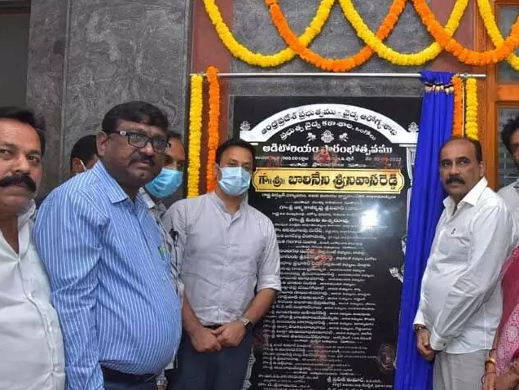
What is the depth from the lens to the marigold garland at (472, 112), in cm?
347.5
